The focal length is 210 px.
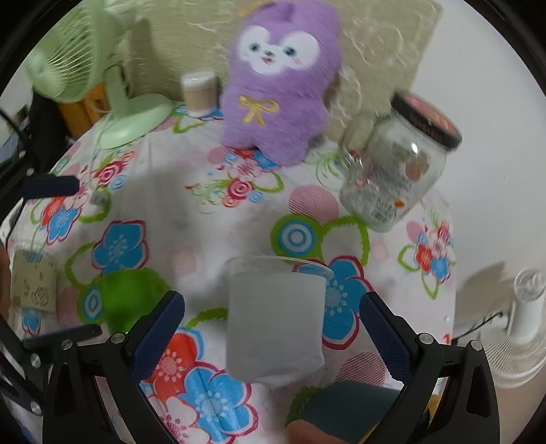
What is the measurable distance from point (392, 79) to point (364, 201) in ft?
0.581

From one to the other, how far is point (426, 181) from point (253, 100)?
0.185m

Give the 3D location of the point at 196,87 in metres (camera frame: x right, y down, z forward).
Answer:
(-0.115, -0.223, 0.249)

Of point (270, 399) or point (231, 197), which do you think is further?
point (231, 197)

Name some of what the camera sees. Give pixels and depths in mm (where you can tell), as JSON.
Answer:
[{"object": "green desk fan", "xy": [101, 76]}, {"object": "patterned paper cup", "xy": [32, 279]}, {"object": "lidded glass jar", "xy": [396, 164]}, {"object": "frosted white cup", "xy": [274, 321], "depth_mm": 105}, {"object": "small lidded container", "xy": [200, 91], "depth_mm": 257}, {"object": "purple plush toy", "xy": [276, 85], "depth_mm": 173}]

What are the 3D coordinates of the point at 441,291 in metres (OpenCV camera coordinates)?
(0.208, 0.071, 0.188)

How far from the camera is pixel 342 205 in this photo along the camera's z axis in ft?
0.758

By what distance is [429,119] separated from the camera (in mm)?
103

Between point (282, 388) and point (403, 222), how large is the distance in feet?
0.760

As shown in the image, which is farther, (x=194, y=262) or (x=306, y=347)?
(x=194, y=262)

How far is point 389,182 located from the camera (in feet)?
0.517

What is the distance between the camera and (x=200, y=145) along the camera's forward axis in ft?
0.850

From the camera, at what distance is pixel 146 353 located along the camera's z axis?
0.064m

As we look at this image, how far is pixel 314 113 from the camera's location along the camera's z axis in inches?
7.77

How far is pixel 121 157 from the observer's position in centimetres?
24.1

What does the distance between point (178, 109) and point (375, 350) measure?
45.9 cm

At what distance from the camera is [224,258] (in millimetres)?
185

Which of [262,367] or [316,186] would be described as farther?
[316,186]
